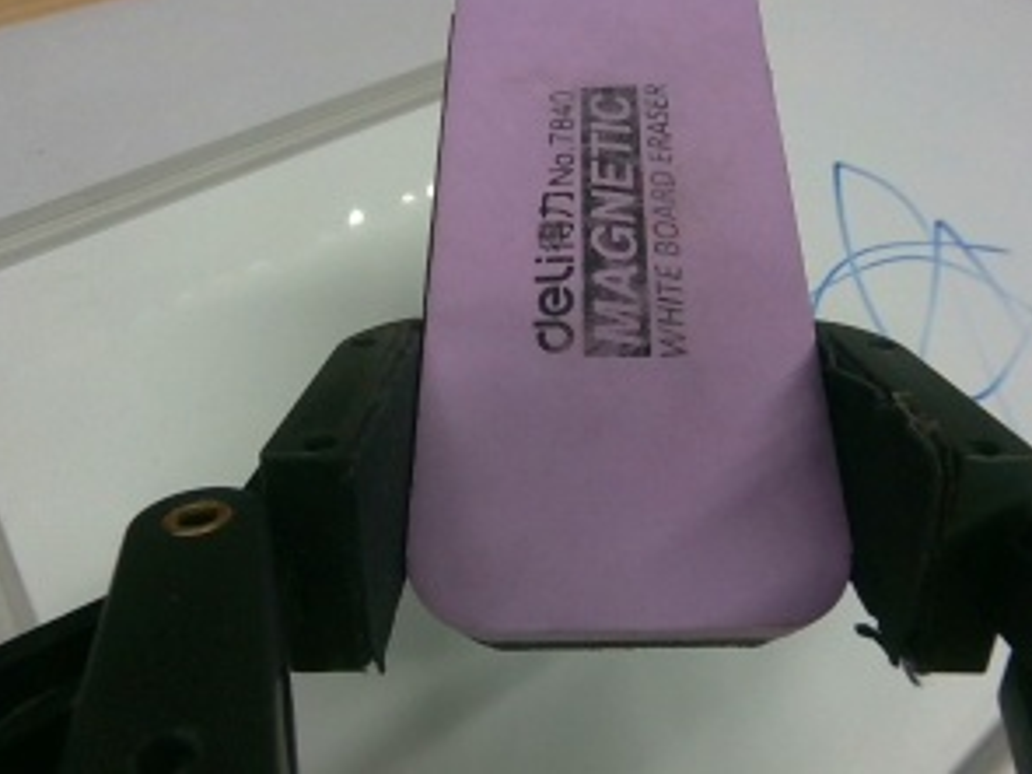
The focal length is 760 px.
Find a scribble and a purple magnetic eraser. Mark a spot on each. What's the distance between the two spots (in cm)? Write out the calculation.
Scribble: at (946, 264), depth ≈ 23.5 cm
Purple magnetic eraser: at (627, 520), depth ≈ 8.1 cm
Difference in the image plane ≈ 12.5 cm
Depth difference = 23.5 - 8.1 = 15.4 cm
Total distance = sqrt(difference in the image plane^2 + depth difference^2) = sqrt(12.5^2 + 15.4^2) = 19.8 cm
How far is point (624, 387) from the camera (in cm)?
8.6
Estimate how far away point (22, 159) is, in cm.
24.1
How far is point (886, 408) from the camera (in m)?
0.08
